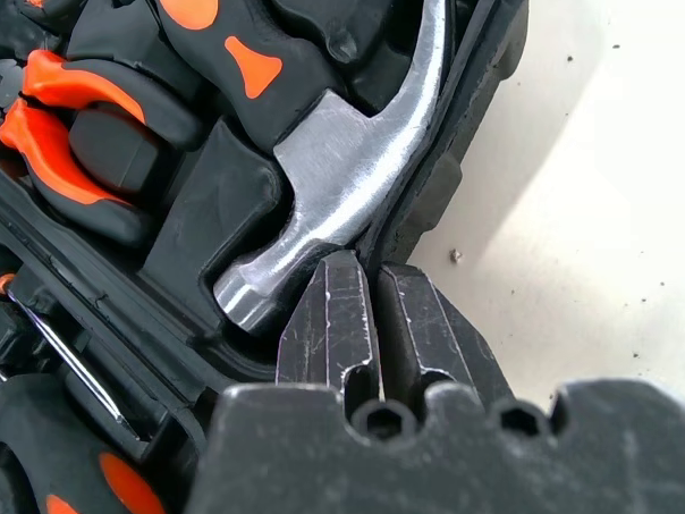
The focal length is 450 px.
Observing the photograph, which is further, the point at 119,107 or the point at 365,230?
the point at 119,107

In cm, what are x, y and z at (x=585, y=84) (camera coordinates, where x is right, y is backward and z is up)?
(7.0, -13.1, 5.0)

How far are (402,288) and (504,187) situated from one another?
6.5 centimetres

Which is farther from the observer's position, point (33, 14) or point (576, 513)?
point (33, 14)

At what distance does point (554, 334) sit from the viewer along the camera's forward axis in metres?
0.119

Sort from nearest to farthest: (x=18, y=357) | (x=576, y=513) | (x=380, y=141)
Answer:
(x=576, y=513)
(x=380, y=141)
(x=18, y=357)

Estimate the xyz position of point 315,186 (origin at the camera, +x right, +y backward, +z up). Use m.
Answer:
(-0.006, -0.106, 0.017)

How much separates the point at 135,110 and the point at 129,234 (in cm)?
4.0

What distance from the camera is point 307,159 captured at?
109 millimetres

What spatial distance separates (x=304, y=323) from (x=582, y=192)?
0.093 metres

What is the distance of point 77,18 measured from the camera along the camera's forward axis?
0.176 meters

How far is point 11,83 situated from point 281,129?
0.476ft

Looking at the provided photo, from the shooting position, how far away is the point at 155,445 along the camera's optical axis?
0.131m

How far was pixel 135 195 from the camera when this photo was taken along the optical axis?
0.501 feet

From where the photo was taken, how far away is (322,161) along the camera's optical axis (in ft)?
0.350

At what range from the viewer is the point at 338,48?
119 mm

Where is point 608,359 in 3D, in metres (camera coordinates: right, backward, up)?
(0.067, -0.114, -0.026)

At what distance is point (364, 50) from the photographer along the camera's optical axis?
0.118 metres

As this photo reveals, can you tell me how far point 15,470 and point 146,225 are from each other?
87 millimetres

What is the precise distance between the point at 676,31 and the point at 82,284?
0.188m

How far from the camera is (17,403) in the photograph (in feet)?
0.484

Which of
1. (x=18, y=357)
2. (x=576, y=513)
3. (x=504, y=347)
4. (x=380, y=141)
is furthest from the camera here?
(x=18, y=357)

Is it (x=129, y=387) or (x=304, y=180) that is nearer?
(x=304, y=180)
